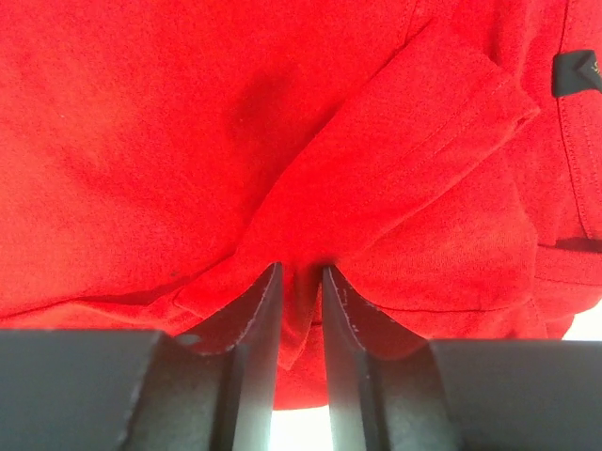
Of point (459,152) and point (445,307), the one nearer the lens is point (459,152).
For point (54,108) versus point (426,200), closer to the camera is point (426,200).
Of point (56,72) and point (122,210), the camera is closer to point (56,72).
